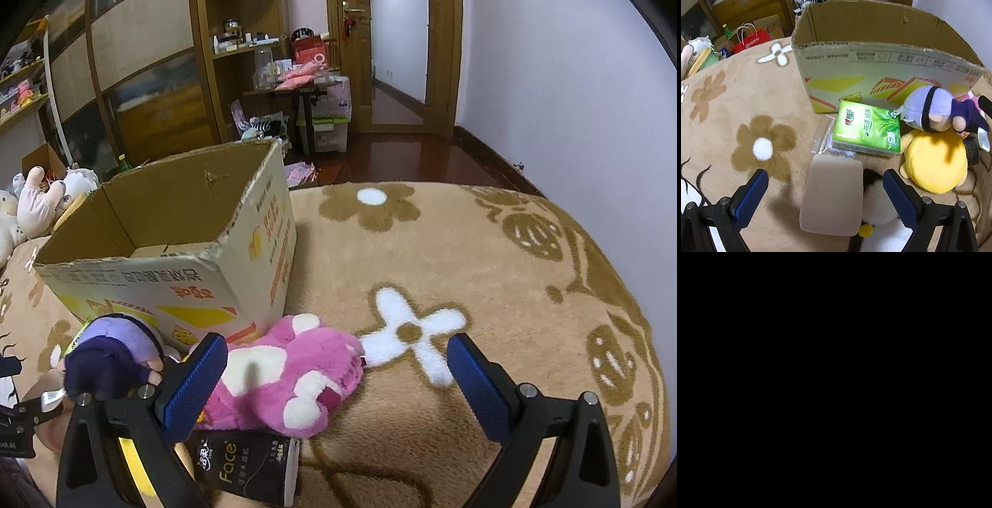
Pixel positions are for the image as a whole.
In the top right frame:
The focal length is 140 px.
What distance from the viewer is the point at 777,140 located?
0.18 metres

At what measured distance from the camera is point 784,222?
0.457 ft

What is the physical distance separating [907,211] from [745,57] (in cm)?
41.5

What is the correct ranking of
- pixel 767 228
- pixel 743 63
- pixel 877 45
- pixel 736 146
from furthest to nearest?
pixel 743 63, pixel 736 146, pixel 767 228, pixel 877 45

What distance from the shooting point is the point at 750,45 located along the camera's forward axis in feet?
2.02

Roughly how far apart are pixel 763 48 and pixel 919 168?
39.5 cm

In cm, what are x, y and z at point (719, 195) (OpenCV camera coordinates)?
(-18.4, 11.1, 14.7)

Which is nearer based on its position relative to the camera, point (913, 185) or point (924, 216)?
point (924, 216)

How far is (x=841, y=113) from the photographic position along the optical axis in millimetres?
155

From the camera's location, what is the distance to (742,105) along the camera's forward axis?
215 mm

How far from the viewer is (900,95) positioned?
0.17 meters

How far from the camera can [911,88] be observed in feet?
0.52

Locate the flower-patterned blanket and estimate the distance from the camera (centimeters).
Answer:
(719, 123), 20.3 centimeters

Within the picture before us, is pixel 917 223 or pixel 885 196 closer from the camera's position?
pixel 917 223

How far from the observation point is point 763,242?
12.5 centimetres

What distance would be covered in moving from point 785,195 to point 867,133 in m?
0.12

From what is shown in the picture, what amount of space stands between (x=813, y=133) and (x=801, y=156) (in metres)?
0.04

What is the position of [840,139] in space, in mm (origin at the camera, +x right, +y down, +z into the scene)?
(4, 14, 145)
